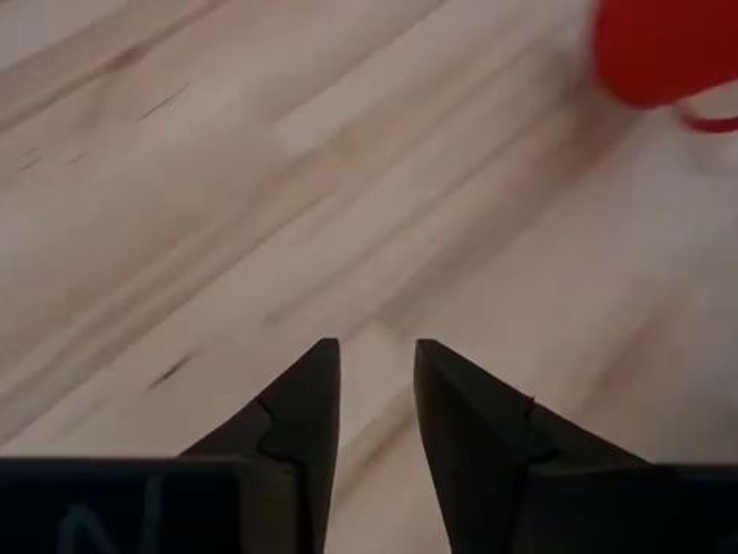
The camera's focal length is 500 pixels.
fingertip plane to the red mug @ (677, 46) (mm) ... 234
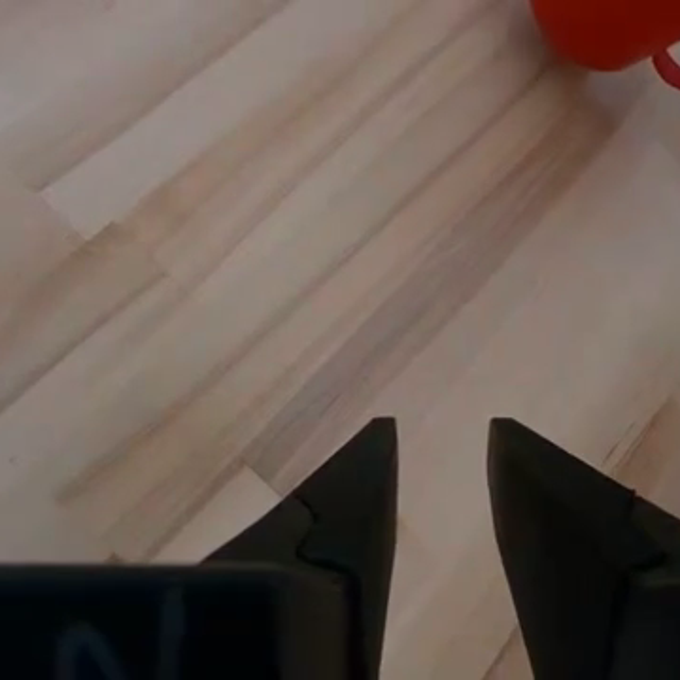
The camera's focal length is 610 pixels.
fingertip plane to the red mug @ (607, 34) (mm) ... 210
